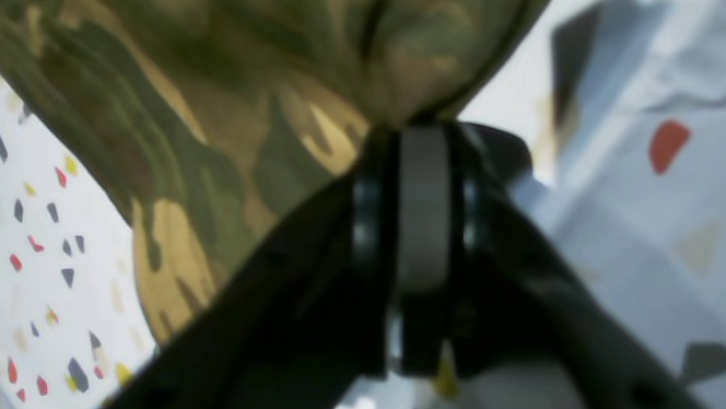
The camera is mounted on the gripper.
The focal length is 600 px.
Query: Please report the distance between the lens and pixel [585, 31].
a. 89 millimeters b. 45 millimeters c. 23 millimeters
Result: a
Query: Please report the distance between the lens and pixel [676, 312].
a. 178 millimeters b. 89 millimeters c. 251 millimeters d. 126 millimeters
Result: b
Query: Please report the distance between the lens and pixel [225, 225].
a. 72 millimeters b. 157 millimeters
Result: b
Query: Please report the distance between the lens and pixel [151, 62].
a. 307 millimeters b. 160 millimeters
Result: b
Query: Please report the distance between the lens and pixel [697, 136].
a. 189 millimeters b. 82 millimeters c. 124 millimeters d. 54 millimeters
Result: b
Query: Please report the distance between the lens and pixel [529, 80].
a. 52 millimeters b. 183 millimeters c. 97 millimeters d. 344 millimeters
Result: c
